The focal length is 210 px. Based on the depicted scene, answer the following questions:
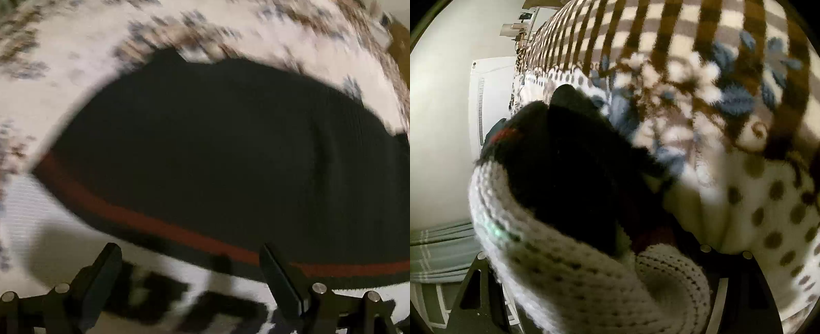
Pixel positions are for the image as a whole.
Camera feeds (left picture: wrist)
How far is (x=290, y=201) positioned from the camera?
0.196 meters

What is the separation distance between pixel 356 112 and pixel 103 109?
0.356 meters

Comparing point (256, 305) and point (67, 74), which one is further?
point (67, 74)

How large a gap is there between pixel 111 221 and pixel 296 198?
185 millimetres

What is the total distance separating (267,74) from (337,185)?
17.2cm

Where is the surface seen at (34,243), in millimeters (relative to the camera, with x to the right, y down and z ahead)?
(-189, 81, 161)

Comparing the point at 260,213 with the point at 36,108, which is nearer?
the point at 260,213

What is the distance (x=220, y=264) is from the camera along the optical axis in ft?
0.554

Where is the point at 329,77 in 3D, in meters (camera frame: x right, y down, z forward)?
(0.221, -0.162, 0.296)

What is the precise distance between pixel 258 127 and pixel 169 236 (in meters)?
0.148

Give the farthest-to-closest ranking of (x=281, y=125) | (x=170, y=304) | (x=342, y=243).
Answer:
(x=281, y=125)
(x=342, y=243)
(x=170, y=304)

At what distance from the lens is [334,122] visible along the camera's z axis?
23.6 centimetres

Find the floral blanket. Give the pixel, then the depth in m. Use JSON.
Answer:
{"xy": [51, 68], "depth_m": 0.273}

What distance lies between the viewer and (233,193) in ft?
0.645

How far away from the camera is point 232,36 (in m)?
0.316

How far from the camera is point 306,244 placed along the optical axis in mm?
177

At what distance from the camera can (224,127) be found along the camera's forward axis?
8.83 inches

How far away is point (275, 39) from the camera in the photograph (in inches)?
12.87
